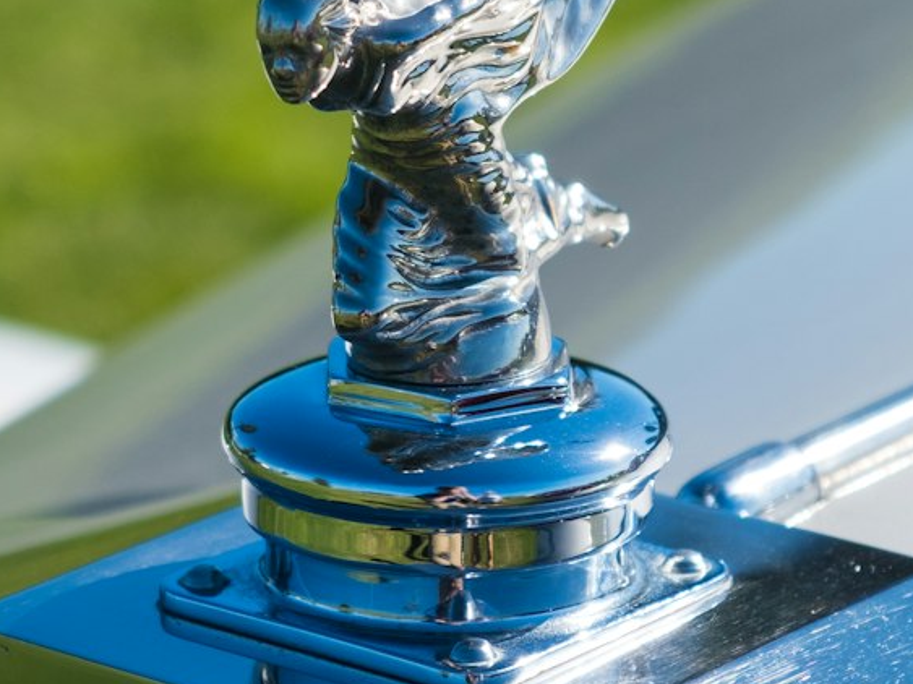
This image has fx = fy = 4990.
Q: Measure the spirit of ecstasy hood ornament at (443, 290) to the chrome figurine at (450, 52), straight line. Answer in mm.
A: 46 millimetres
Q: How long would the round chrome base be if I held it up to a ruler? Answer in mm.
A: 67 millimetres
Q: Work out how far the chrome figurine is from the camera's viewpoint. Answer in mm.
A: 807 millimetres
